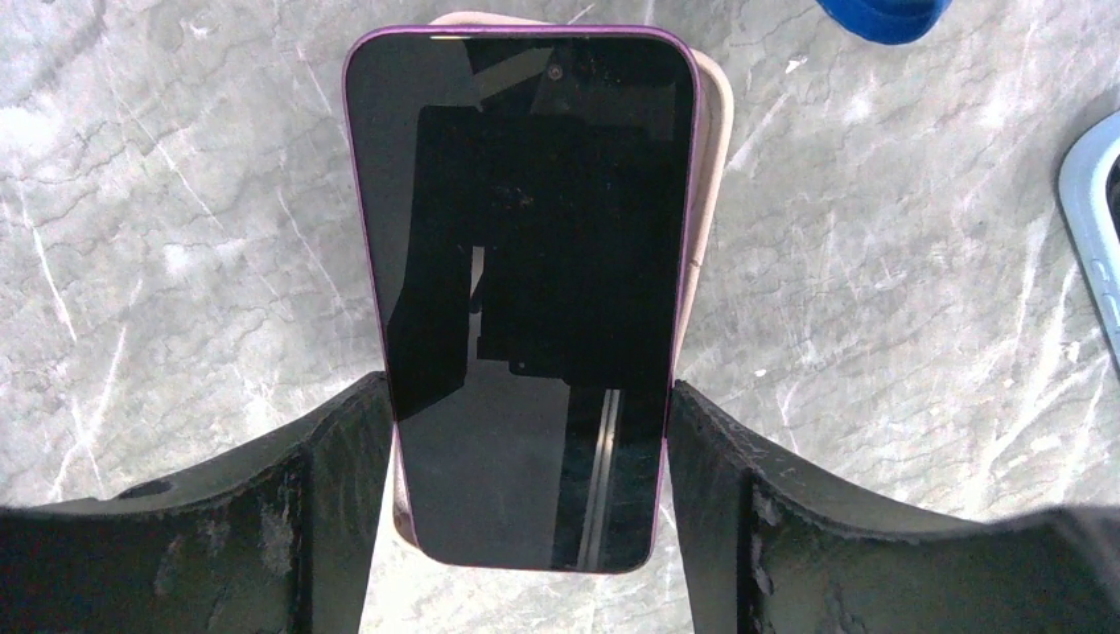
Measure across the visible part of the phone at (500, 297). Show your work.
True size ≈ 6.7 cm
Endpoints: (375, 295), (679, 300)
Size in the image = √((679 - 375)² + (300 - 295)²) = 304 px
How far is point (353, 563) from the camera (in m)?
0.12
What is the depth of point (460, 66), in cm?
10.6
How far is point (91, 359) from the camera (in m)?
0.16
